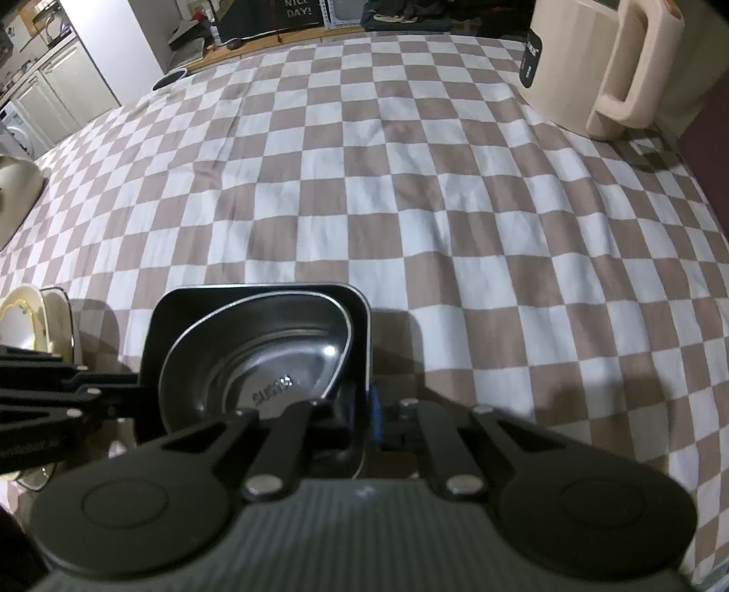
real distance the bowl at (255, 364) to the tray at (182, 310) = 52 millimeters
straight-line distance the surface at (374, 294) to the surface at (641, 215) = 255 millimeters
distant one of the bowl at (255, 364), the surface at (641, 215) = the surface at (641, 215)
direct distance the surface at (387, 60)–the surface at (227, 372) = 386 millimeters
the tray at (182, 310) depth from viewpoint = 170 millimeters
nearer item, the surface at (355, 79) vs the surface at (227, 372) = the surface at (227, 372)
